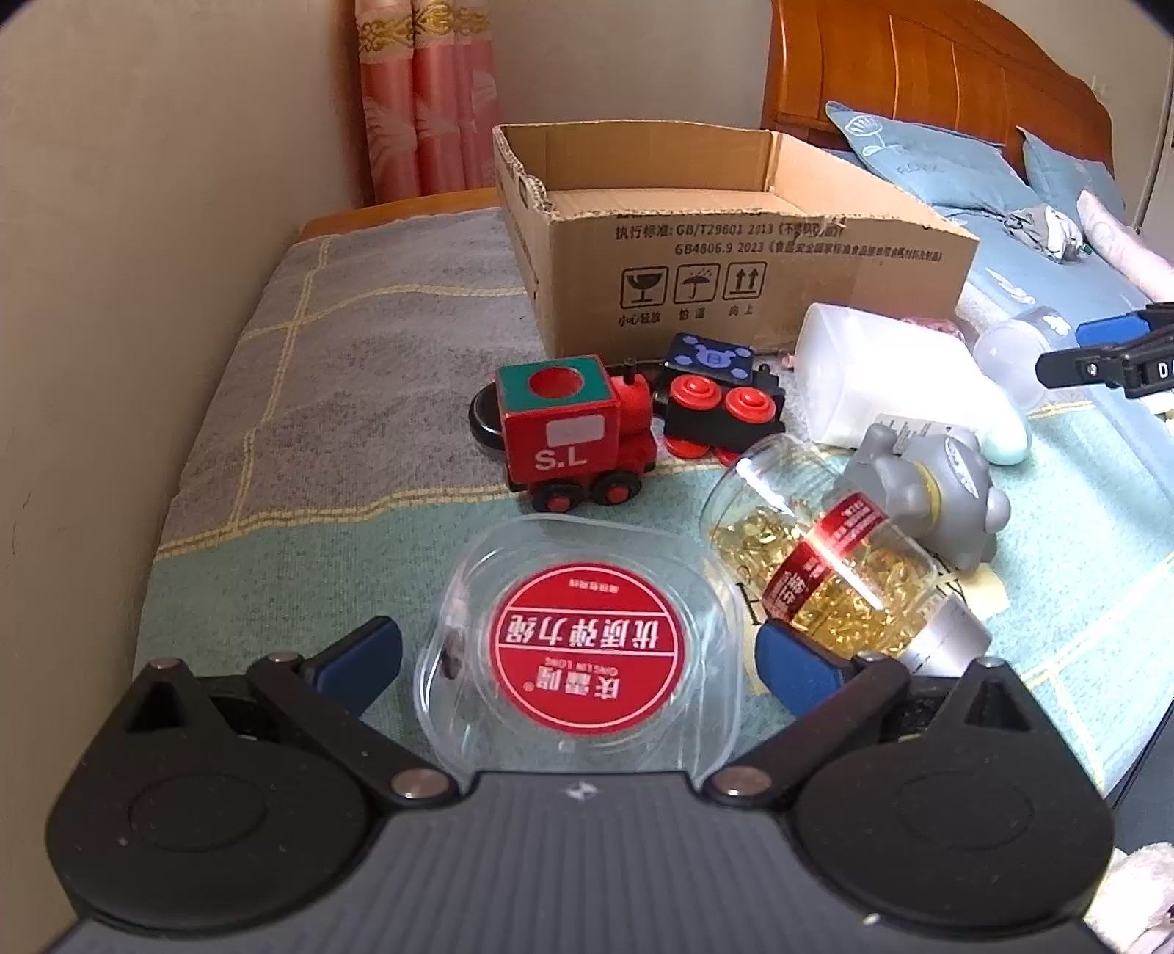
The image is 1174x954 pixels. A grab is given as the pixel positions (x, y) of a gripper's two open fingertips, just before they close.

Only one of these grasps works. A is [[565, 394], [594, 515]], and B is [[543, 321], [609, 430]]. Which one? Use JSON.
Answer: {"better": "A", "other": "finger_hits_object"}

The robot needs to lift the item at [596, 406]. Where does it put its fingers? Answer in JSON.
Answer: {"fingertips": [[464, 457], [692, 445]]}

